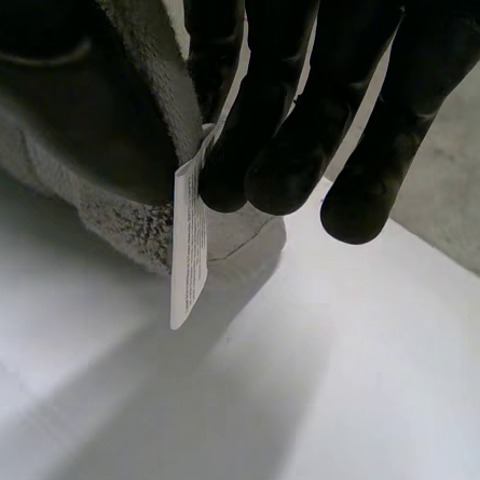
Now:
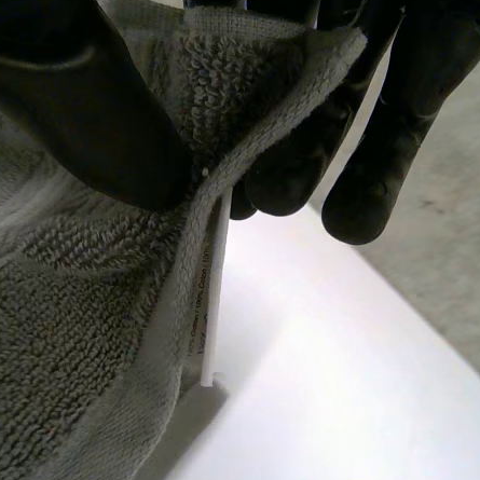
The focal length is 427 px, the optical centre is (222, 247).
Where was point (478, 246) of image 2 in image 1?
out of view
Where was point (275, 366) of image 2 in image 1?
[331, 296]
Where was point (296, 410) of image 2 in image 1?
[358, 328]
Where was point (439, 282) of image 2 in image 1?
[464, 224]
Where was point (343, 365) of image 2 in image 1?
[390, 296]
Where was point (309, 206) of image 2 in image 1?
[328, 179]
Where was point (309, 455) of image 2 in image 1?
[378, 359]
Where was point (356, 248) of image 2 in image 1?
hidden
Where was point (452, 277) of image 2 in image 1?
[475, 218]
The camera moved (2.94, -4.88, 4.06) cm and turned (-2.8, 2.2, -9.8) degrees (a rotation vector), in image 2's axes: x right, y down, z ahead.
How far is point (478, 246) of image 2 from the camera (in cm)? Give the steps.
Same point in image 1: out of view, so can't triangulate
Estimated depth ~ 50.7 cm
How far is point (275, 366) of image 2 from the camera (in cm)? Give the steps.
Same point in image 1: (331, 296)
Lens distortion: small
With the camera's turn undone = (331, 296) rotated by (2.8, -2.2, 9.8) degrees = (305, 291)
Parallax in y = 291 - 366 = -75 px
Pixels from centre = 291 - 247 = 44 px
Depth = (focal length * move down - pixels from centre * move ahead) / parallax = (427 * (-4.88) - 44 * 4.06) / (-75) = (-2083.76 - 178.64) / (-75) = -2262.4 / (-75) = 30.2 cm
